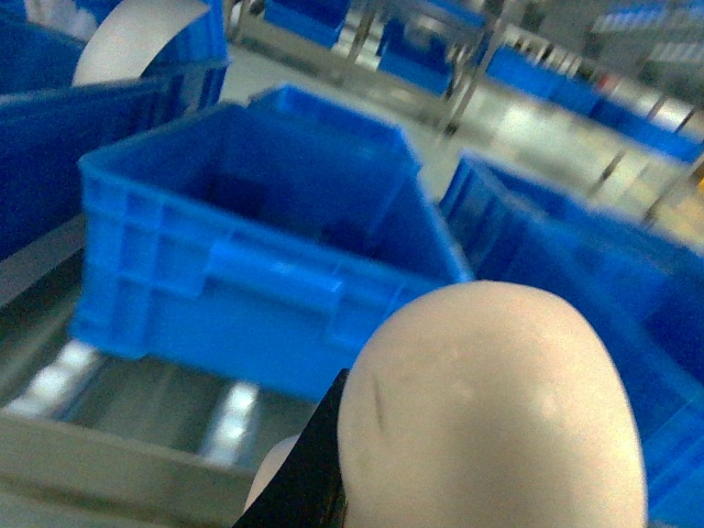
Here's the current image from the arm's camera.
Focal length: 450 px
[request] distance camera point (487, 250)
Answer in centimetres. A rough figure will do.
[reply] 84
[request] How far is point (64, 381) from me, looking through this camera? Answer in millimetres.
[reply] 359
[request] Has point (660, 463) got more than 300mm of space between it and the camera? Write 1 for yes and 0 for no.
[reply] 1
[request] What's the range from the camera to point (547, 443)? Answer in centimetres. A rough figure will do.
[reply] 7
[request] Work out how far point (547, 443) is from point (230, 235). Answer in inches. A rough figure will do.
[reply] 12
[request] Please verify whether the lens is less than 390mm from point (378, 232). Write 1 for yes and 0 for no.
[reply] 0
